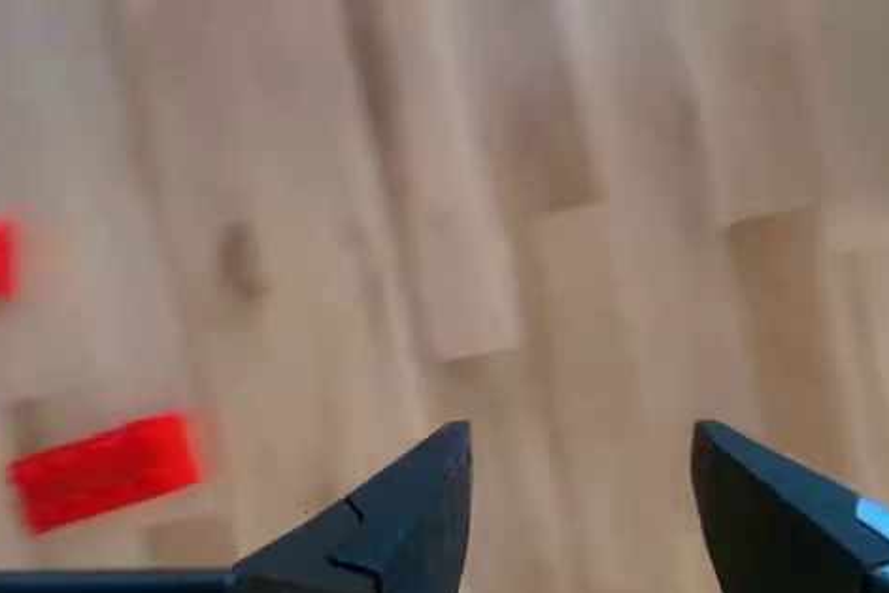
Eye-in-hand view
After a horizontal flip of this frame, like a selfie preview, where would the red block at column 93, row 474 appear: left or right?
1) left 2) right
2) right
With the gripper at the image centre, which of its sides is more likely to bump the red block at column 93, row 474, right or left?
1) right 2) left
2) left
